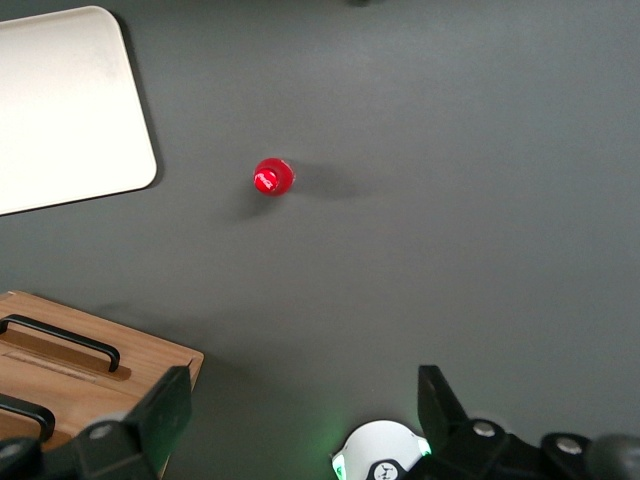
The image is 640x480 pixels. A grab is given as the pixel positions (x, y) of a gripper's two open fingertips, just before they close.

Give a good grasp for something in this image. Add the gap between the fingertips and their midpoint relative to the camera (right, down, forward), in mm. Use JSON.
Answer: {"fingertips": [[262, 159], [285, 197]], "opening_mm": 53, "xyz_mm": [-62, -76, 474]}

